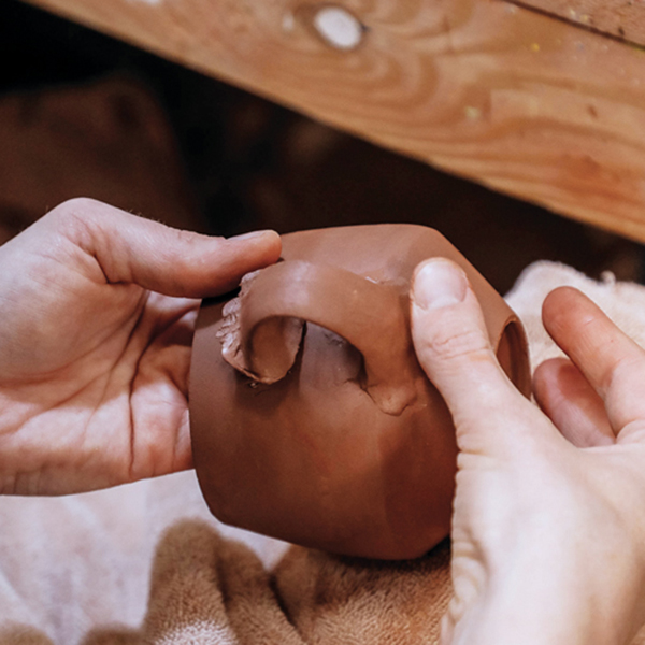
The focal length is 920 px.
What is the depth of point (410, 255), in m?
0.304
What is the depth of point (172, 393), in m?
0.381
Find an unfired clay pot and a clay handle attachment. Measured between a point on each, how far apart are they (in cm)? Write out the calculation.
Unfired clay pot: pixel (332, 396), depth ≈ 29.7 cm
Clay handle attachment: pixel (330, 312), depth ≈ 27.5 cm
Gap in the image plane ≈ 2.7 cm
Depth gap = 29.7 - 27.5 = 2.2 cm
Straight-line distance = √(gap in the image plane² + depth gap²) = √(2.7² + 2.2²) = 3.5 cm
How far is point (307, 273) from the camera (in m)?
0.278
